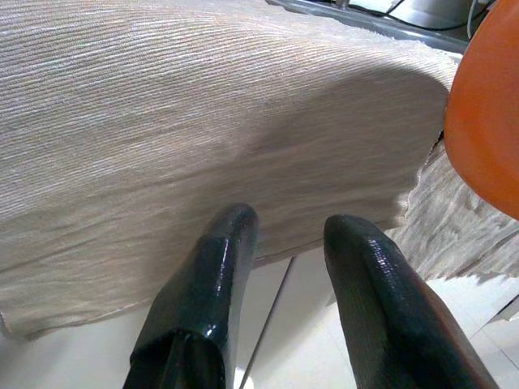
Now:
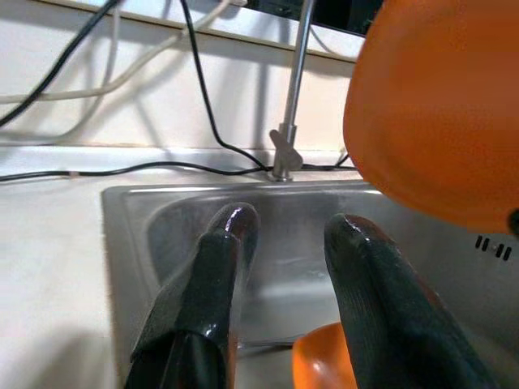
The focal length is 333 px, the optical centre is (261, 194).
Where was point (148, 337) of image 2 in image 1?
on the gripper
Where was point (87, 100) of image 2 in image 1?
out of view
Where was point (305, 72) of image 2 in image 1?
out of view
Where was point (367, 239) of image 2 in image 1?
on the gripper
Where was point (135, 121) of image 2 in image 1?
out of view
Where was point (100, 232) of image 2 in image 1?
out of view
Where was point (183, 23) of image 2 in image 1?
out of view
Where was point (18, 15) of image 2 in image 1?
out of view
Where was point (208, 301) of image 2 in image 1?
on the gripper
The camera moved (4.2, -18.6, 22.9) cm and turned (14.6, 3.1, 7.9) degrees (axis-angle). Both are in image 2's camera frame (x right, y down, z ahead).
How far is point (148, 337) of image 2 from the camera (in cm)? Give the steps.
In image 1: it moves with the camera, so can't triangulate
Depth by eye ≈ 5.9 cm
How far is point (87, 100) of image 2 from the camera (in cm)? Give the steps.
In image 1: out of view, so can't triangulate
Depth by eye ≈ 43.3 cm
